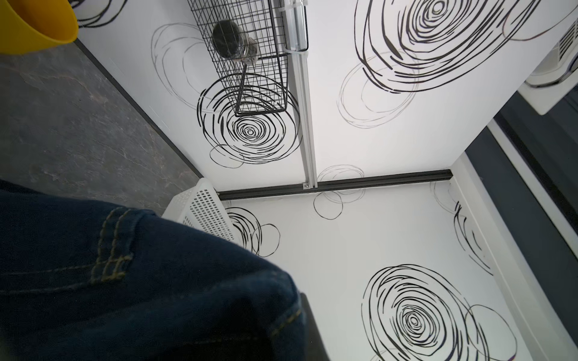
Input: How far is the point at 295,39 from where the picture was taken in metres? Digits only.
Output: 0.375
Input: How far is the point at 395,22 from where the picture was taken in metres? Digits only.
Output: 0.374
Input: How far is the point at 243,72 from where the picture was taken in metres? Digits only.
Output: 0.452
Input: How far is the point at 389,145 from where the picture was taken in metres? Digits only.
Output: 0.648
Input: How far is the point at 420,97 from where the picture was taken in metres? Digits only.
Output: 0.502
Input: How far is the point at 370,240 from where the picture was taken in metres? Digits only.
Output: 0.684
